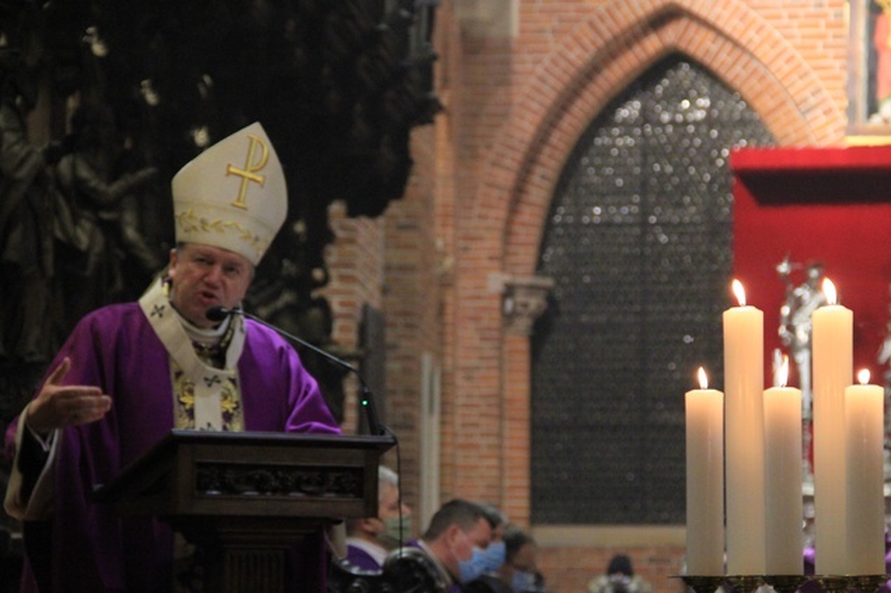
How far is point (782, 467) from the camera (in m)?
5.033
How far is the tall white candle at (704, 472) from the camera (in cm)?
520.3
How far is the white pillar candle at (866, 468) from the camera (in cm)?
495.0
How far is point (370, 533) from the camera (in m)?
13.217
